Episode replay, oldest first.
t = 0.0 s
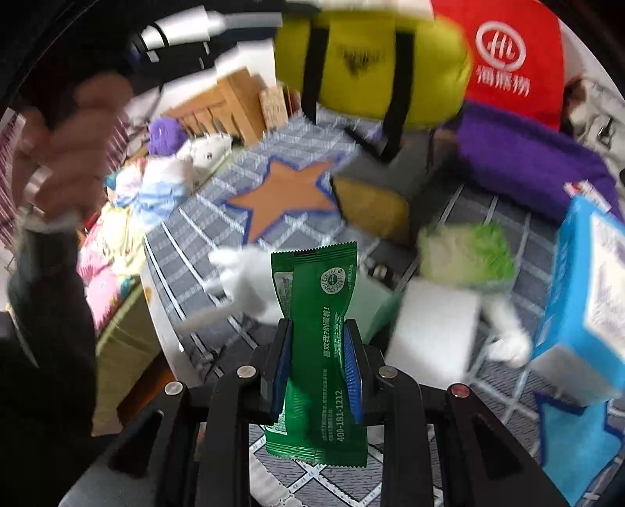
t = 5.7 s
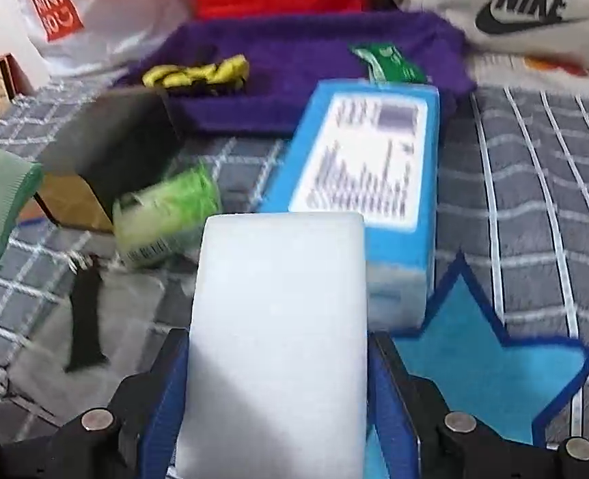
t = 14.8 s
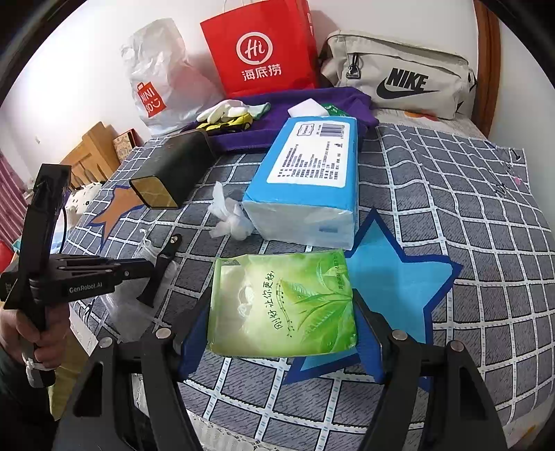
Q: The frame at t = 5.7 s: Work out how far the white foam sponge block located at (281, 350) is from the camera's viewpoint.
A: I'd say 10.7cm.
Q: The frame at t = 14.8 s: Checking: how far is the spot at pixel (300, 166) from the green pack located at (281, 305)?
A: 12.1cm or so.
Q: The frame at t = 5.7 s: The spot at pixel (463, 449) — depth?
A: Roughly 6.7cm.
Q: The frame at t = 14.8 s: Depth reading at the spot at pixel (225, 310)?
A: Looks like 9.7cm.
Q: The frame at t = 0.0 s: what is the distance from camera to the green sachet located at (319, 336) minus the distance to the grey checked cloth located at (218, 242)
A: That's about -16.6cm.
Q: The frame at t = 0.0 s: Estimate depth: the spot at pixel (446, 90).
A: Maybe 8.0cm.
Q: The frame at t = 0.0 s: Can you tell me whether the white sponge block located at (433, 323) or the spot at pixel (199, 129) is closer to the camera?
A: The white sponge block located at (433, 323) is closer to the camera.
